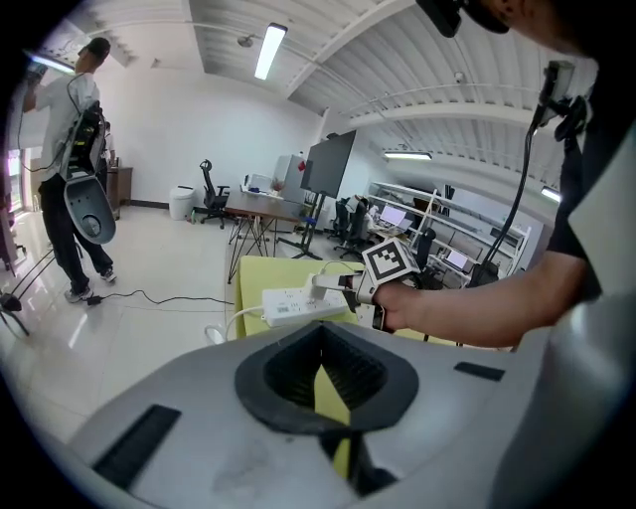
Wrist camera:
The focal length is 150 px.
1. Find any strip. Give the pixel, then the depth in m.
(289, 304), 0.3 metres
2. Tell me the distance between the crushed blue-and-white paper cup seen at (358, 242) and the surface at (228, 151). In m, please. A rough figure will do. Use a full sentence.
The camera can't see the crushed blue-and-white paper cup from here.
